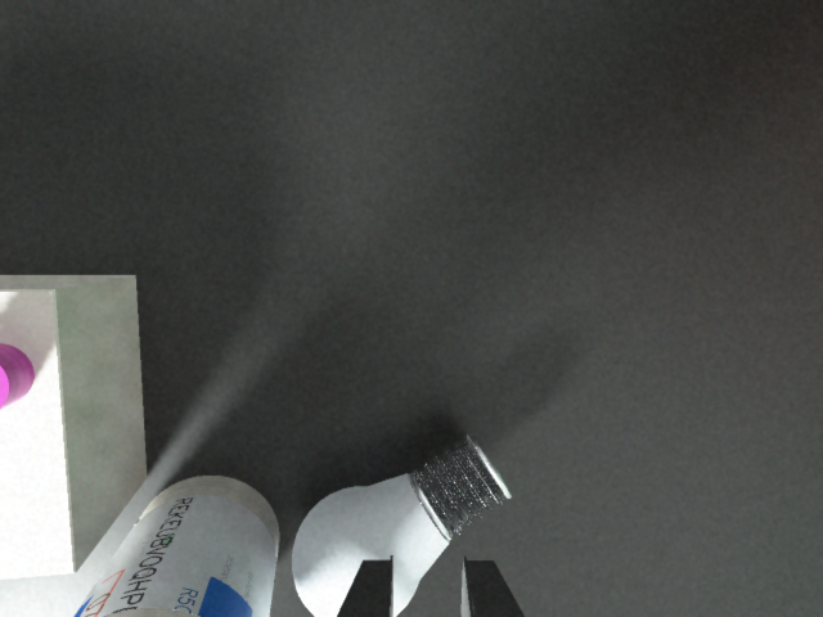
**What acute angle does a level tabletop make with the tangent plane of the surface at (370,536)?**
About 45 degrees.

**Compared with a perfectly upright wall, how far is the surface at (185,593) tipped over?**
About 0 degrees.

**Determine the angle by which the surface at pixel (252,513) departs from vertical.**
About 1 degree.

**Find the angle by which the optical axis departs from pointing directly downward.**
About 12 degrees.

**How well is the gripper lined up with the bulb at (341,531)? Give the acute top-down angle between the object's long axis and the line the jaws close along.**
About 32 degrees.

